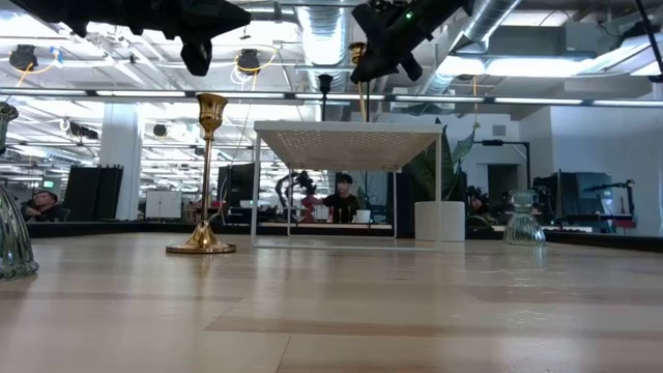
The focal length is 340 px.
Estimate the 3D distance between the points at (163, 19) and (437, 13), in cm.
38.7
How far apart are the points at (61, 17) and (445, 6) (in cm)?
50.4
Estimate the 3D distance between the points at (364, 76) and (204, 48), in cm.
25.9
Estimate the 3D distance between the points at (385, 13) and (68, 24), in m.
0.437
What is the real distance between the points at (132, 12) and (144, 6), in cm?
2.2
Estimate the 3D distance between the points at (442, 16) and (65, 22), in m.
0.503
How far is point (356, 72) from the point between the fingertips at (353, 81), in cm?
1.8
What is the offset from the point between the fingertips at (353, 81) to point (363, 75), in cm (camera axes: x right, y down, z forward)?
1.5, -0.4, -2.2
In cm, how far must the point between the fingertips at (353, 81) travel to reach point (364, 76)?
2.7
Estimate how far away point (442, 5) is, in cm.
51.0
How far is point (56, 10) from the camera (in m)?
0.386
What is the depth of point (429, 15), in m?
0.518
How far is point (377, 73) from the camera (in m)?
0.586
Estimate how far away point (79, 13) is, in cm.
40.4
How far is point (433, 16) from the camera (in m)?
0.518
